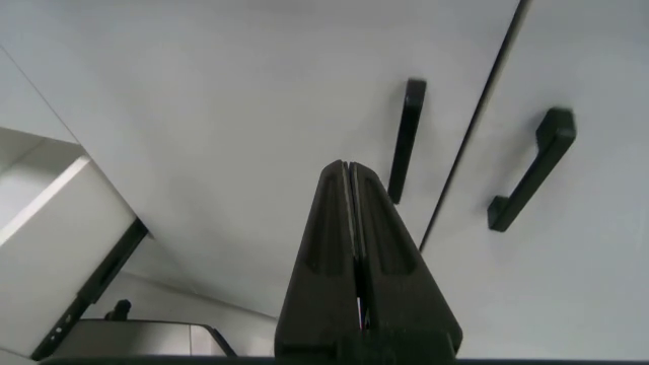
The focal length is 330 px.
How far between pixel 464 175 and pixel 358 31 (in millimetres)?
133

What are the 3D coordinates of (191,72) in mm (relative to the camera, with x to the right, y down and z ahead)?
(-97, -78, 243)

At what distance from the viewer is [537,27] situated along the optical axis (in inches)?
6.45

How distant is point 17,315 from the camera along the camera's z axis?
37.2 centimetres

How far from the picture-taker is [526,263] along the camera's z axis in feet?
0.99

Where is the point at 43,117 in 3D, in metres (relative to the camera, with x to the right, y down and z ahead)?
(-0.300, -0.066, 0.350)

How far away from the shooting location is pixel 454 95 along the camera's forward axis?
8.06 inches

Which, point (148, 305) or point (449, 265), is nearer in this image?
point (449, 265)

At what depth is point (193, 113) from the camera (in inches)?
10.97

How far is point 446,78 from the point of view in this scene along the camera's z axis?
0.20m

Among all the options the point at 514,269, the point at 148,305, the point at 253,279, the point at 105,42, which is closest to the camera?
the point at 105,42

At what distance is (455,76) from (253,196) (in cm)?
23.5

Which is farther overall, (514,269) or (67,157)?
(67,157)

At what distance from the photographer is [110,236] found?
0.47m

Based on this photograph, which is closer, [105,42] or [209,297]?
[105,42]

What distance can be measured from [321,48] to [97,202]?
1.300 ft

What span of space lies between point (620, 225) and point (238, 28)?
0.30m

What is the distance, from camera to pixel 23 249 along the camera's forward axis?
36.3cm

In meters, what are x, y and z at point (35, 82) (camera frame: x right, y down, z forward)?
(-0.266, -0.089, 0.304)

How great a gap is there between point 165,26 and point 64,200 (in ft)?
0.99

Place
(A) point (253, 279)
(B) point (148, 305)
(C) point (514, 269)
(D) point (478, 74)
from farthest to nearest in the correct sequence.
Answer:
(B) point (148, 305)
(A) point (253, 279)
(C) point (514, 269)
(D) point (478, 74)

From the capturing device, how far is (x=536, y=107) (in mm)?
194

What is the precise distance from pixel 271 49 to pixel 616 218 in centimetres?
26.9
